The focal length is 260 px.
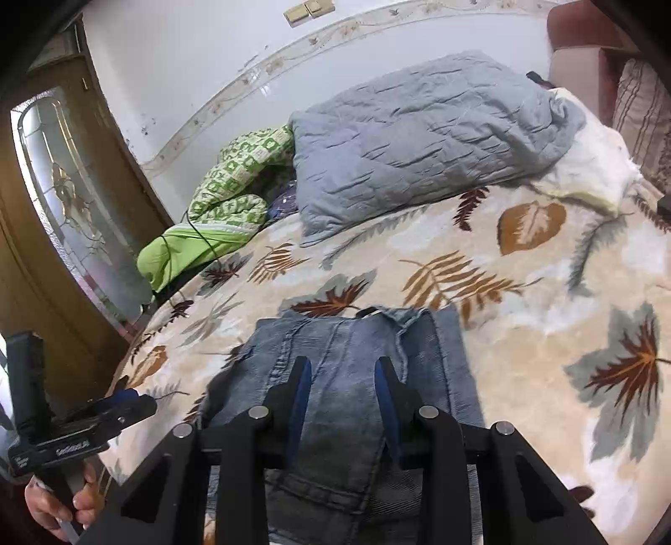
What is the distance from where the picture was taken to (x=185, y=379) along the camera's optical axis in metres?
0.334

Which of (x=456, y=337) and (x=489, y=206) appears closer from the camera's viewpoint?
(x=456, y=337)

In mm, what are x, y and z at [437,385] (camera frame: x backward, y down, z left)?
(-167, 64, -69)

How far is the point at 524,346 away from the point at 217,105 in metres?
1.187

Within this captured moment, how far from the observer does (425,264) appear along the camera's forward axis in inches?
12.74

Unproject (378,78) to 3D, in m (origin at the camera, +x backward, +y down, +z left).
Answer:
(-0.452, -0.522, -0.092)

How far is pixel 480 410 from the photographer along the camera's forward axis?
0.150 m

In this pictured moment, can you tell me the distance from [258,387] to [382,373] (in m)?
0.133

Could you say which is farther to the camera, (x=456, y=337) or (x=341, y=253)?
(x=341, y=253)

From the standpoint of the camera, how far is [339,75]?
0.633 metres

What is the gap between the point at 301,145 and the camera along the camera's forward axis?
0.541m

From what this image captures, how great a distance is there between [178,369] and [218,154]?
0.870m

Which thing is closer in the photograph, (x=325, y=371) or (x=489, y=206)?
(x=325, y=371)

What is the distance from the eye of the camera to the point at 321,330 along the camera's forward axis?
21.9 centimetres

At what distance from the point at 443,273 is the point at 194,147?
3.814ft

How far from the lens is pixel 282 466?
0.066 meters

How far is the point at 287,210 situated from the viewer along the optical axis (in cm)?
68.9
